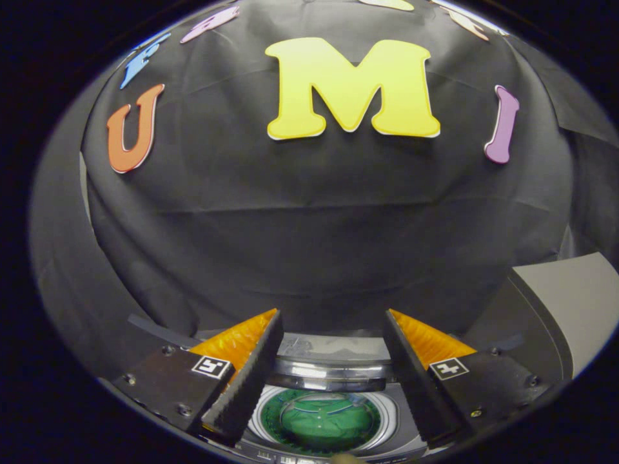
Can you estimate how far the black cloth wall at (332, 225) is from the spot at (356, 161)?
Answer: The distance of the spot at (356, 161) from the black cloth wall at (332, 225) is about 18.2 centimeters.
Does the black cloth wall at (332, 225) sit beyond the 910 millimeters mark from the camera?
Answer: No
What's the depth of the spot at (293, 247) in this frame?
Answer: The camera is separated from the spot at (293, 247) by 54.4 centimeters.
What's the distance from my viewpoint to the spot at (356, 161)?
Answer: Measured from the camera, the spot at (356, 161) is 41.4 centimeters away.
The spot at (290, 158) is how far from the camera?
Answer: The range from the camera to the spot at (290, 158) is 41.9 centimeters.
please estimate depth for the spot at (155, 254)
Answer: Measured from the camera, the spot at (155, 254) is 58.9 centimeters away.
